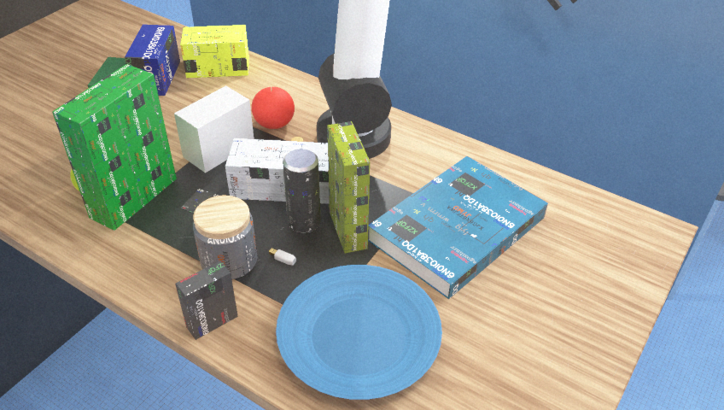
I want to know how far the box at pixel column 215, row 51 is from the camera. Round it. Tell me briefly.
Roughly 55 inches.
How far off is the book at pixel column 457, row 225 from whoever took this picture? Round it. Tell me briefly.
Somewhere near 43 inches.
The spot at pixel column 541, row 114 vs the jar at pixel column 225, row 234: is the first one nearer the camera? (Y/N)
N
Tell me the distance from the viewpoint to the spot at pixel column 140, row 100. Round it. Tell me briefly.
Maybe 42 inches.
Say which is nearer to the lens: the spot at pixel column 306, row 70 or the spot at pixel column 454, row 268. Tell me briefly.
The spot at pixel column 454, row 268, I think.
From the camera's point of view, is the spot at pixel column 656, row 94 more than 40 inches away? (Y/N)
Y
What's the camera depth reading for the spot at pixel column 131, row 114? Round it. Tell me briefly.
The camera is 42 inches from the spot at pixel column 131, row 114.
